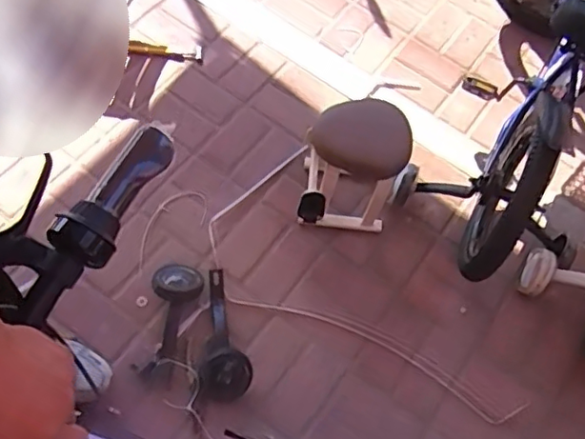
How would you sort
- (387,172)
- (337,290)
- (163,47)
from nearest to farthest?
(387,172)
(337,290)
(163,47)

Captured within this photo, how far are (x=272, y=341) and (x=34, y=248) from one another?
891mm

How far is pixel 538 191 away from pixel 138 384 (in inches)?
35.44

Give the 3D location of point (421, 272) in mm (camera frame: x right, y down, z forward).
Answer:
(302, 125, 1372)

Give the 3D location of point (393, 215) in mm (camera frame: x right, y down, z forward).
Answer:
(251, -10, 1464)

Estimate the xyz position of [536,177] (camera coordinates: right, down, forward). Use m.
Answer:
(0.469, -0.080, 1.122)

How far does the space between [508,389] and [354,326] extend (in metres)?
0.348

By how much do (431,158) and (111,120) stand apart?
0.831 metres

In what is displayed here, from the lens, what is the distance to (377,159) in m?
1.214

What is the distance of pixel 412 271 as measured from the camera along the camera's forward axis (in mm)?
1384

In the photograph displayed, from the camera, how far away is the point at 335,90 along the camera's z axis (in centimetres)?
164.1

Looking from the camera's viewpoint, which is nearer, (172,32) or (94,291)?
(94,291)

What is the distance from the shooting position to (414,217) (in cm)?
147.0

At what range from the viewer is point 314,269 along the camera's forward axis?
143.3 centimetres

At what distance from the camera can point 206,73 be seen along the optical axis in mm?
1597

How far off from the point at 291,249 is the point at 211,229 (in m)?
0.202

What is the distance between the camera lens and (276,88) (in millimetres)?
1603

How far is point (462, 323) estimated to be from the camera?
1.315m

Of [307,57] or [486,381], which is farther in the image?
[307,57]

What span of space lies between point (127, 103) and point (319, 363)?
843 mm

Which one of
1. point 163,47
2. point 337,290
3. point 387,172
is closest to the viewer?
point 387,172

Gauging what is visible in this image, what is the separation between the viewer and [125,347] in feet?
4.137

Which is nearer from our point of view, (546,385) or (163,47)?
(546,385)
